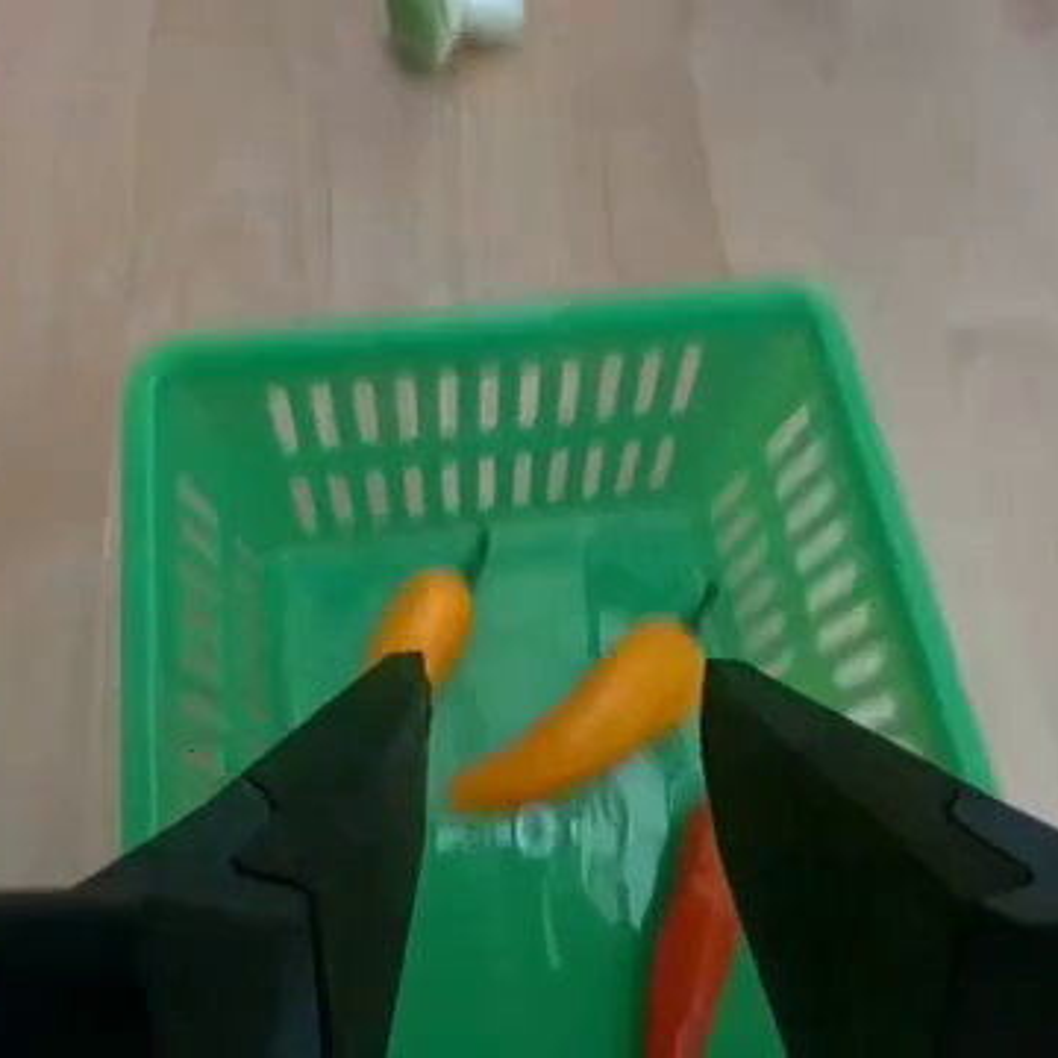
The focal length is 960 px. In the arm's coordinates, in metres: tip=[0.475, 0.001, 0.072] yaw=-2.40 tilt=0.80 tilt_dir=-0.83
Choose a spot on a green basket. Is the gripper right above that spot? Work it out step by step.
Green basket: at (506, 589)
Spot straight below the gripper: (543, 800)
Offset right in the image ≈ -0.006 m
Offset up in the image ≈ 0.042 m
Image right, in the arm's axes = (cos(yaw), sin(yaw)) = (cos(-2.40), sin(-2.40)) = (-0.737, -0.675)
Image up, in the arm's axes = (-sin(yaw), cos(yaw)) = (0.675, -0.737)
Move = offset right · image right + offset up · image up = -0.006 · (-0.737, -0.675) + 0.042 · (0.675, -0.737) = (0.033, -0.027) m
New position = tip + move = (0.475, 0.001) + (0.033, -0.027) = (0.508, -0.026) m
Length of the move = √(0.033² + (-0.027)²) = 0.043 m
Lined up (within 0.02 m)? 0.043 ≥ 0.02, so no
